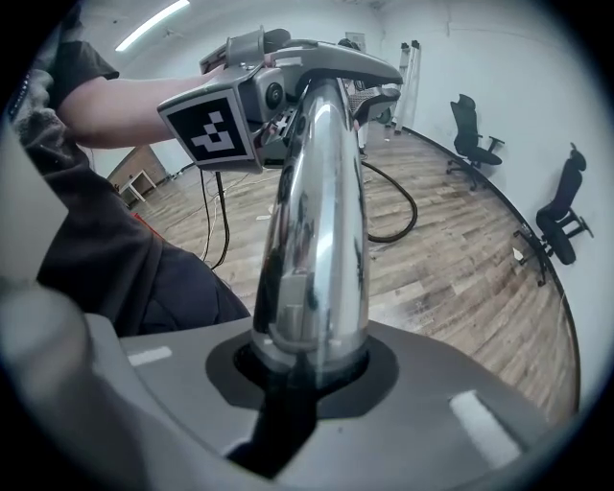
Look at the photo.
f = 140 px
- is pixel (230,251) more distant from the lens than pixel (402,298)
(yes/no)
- Yes.
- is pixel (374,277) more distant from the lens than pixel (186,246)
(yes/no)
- No.
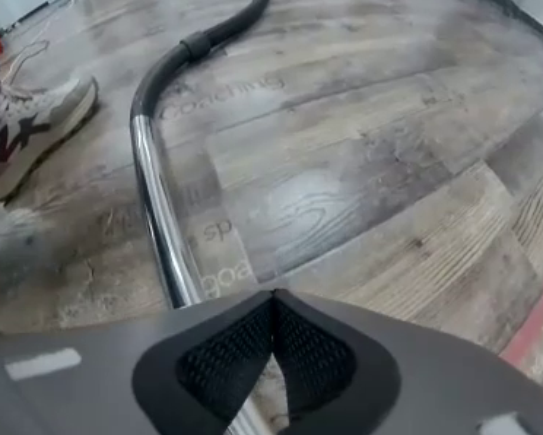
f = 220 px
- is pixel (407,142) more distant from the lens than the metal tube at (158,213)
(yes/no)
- Yes.
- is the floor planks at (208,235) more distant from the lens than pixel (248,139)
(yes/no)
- No.
